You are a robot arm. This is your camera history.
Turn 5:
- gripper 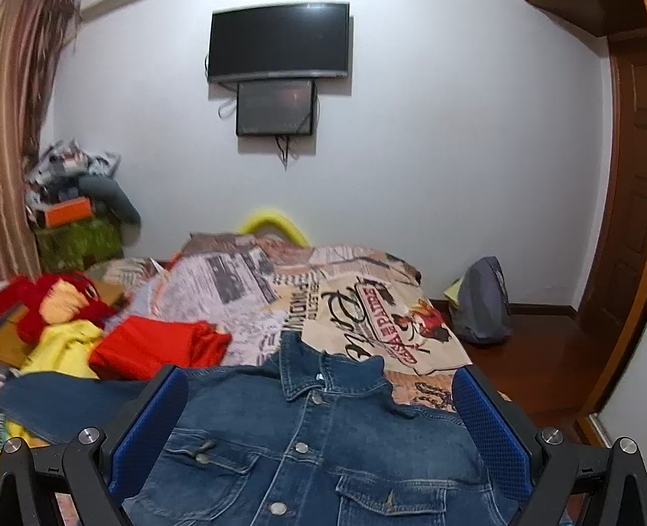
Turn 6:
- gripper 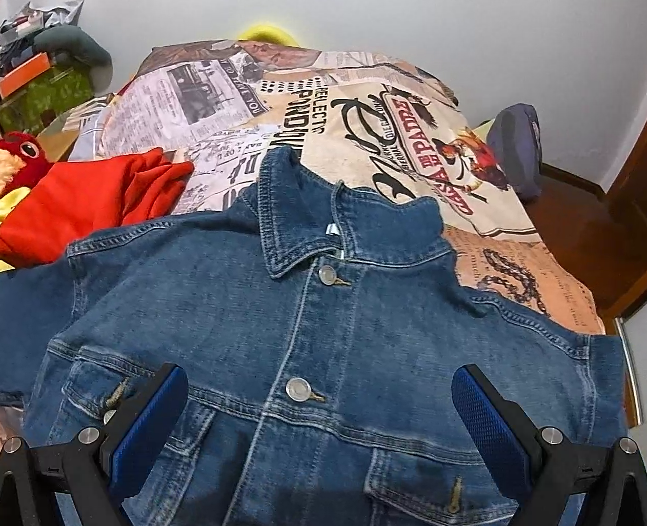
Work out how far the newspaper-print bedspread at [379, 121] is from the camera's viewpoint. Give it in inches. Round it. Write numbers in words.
nineteen inches
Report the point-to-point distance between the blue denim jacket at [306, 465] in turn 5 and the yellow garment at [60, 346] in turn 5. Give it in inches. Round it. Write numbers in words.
twenty-two inches
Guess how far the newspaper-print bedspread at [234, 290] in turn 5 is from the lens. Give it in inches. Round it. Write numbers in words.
thirty-one inches
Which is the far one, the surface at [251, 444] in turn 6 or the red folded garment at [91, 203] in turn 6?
the red folded garment at [91, 203] in turn 6
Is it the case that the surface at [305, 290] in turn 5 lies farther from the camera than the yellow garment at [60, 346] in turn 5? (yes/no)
yes
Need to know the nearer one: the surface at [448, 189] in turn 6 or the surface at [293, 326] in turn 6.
the surface at [293, 326] in turn 6
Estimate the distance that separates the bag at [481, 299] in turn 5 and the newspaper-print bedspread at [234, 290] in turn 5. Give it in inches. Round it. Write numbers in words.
fifty-one inches
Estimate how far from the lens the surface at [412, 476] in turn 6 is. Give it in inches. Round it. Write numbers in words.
six inches
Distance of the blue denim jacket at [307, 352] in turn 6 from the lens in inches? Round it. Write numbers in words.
eight inches
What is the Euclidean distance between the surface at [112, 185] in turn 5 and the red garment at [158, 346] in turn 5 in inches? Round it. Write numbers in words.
fifty-six inches
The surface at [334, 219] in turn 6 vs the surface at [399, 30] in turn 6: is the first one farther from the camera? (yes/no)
no
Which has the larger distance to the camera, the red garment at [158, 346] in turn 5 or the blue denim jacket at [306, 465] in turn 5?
the red garment
